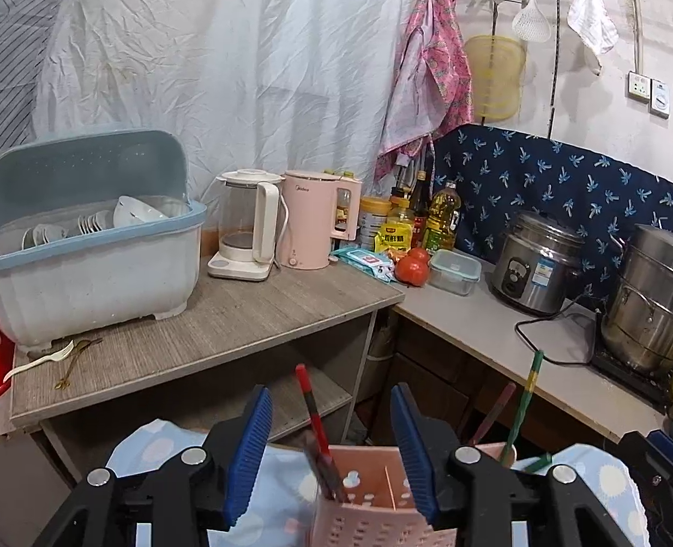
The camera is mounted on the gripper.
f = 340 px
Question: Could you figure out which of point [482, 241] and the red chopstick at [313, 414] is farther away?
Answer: point [482, 241]

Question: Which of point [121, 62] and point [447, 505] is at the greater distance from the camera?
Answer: point [121, 62]

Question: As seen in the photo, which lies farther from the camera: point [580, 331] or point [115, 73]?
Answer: point [580, 331]

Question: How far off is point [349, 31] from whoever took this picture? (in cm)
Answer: 86

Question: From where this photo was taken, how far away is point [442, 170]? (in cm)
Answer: 129

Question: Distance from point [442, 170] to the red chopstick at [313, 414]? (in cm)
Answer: 126

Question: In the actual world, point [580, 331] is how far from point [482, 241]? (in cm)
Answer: 55

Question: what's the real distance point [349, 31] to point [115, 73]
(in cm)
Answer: 70

